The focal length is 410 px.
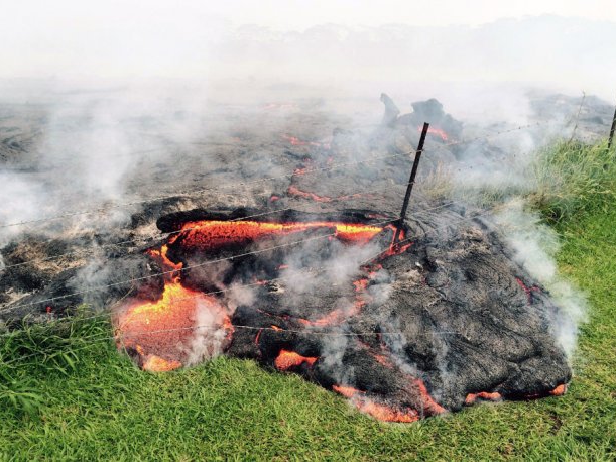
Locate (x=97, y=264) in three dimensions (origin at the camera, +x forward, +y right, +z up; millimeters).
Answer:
(3859, -1993, -319)

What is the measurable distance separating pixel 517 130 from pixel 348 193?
17.9 ft

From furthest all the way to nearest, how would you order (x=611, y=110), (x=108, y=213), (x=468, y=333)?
(x=611, y=110) > (x=108, y=213) > (x=468, y=333)

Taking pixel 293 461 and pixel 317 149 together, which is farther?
pixel 317 149

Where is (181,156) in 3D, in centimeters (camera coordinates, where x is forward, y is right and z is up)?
(612, -189, 111)

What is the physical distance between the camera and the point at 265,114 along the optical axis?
397 inches

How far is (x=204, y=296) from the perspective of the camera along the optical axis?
3.98 metres

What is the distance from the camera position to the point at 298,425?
10.1ft

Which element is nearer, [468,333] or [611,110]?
[468,333]

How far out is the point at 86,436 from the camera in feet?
9.66

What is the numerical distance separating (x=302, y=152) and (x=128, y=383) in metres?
4.30

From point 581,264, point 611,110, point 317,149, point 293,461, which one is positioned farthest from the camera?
point 611,110

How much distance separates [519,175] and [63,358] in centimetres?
651

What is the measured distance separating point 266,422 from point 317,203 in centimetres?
253

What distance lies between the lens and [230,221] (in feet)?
14.8

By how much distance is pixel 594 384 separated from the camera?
11.6ft

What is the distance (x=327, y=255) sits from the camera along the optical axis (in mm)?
4265

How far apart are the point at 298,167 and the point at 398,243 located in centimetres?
221

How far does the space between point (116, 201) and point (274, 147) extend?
9.22 ft

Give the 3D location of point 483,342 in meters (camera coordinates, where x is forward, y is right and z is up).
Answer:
(3.56, 1.54, -0.97)

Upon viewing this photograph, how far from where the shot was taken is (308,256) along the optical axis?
13.9 feet

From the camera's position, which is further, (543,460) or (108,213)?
(108,213)

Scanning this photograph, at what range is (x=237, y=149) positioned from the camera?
6500 mm
